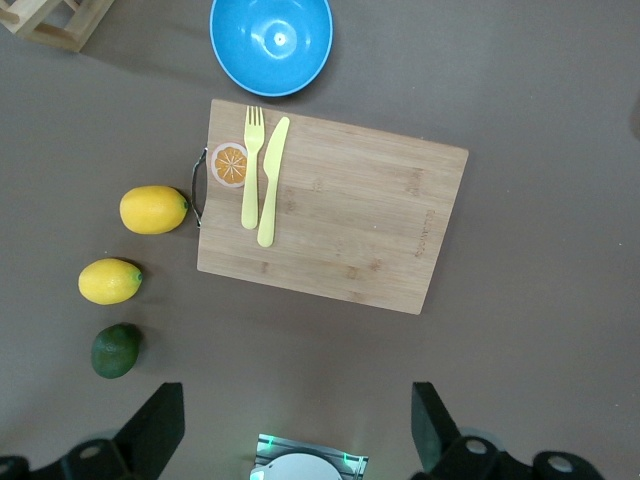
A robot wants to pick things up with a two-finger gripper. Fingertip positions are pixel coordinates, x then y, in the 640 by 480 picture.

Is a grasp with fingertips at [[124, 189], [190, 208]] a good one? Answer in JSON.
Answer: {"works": true}

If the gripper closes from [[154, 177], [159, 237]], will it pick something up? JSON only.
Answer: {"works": true}

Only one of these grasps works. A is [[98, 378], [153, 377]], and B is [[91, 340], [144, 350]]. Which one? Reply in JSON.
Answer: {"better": "B", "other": "misses"}

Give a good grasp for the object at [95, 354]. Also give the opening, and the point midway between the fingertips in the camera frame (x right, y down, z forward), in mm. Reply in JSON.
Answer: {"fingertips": [[93, 329], [140, 367]], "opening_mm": 90, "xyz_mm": [-312, 158, 582]}

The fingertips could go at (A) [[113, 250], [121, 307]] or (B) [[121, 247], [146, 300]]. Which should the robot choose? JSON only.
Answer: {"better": "A", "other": "slips"}

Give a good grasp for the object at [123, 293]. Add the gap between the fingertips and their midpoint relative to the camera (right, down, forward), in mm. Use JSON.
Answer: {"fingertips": [[91, 254], [134, 303]], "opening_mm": 89, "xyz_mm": [-298, 50, 547]}

